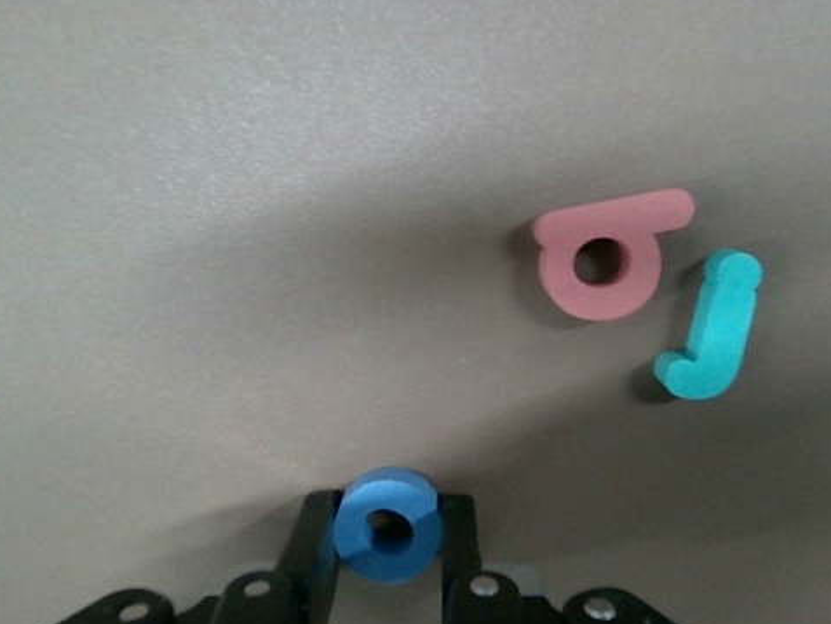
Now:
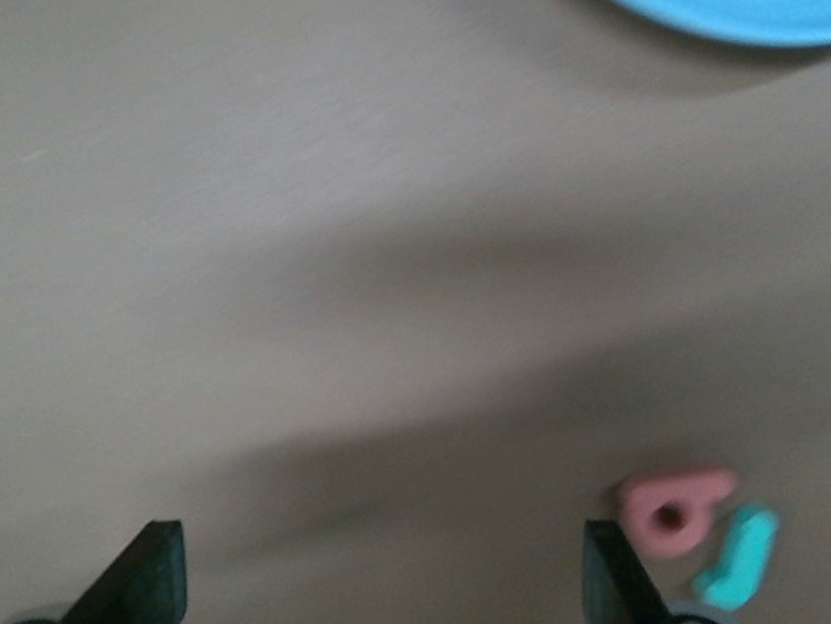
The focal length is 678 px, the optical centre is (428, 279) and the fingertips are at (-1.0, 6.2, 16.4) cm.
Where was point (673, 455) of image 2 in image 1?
[607, 170]
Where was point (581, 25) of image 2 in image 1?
out of view
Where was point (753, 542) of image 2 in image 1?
[728, 299]
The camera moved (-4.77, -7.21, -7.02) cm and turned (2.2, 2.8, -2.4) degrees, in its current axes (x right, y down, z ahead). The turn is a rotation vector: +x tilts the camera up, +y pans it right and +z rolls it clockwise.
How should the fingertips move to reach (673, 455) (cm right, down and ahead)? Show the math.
Same point in image 1: (607, 170)
Lens distortion: small
Corrected for the turn = (607, 170) rotated by (-2.2, -2.8, 2.4) degrees = (575, 204)
Disparity in y = 204 - 455 = -251 px
Pixels from centre = 204 - 279 = -75 px
Depth = (focal length * move down - pixels from centre * move ahead) / disparity = (678 * (-7.21) - (-75) * (-7.02)) / (-251) = (-4888.38 - 526.5) / (-251) = -5414.88 / (-251) = 21.6 cm
Right of the camera = (x - centre x) * depth / focal length = (673 - 428) * 21.6 / 678 = 7.8 cm
Down from the camera = (y - centre y) * depth / focal length = (455 - 279) * 21.6 / 678 = 5.6 cm
From the fingertips = (right, down, depth) - fingertips = (7.8, 5.6, 21.6) - (-1.0, 6.2, 16.4) = (8.8, -0.6, 5.2) cm
If I closed now, would that point be between the fingertips? no
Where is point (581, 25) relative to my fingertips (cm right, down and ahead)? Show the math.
Same point in image 1: out of view, so can't triangulate
Depth: about 20.3 cm
Right of the camera = (x - centre x) * depth / focal length = (581 - 428) * 20.3 / 678 = 4.6 cm
Down from the camera = (y - centre y) * depth / focal length = (25 - 279) * 20.3 / 678 = -7.6 cm
From the fingertips = (right, down, depth) - fingertips = (4.6, -7.6, 20.3) - (-1.0, 6.2, 16.4) = (5.6, -13.8, 3.9) cm
If I closed now, would that point be between the fingertips? no
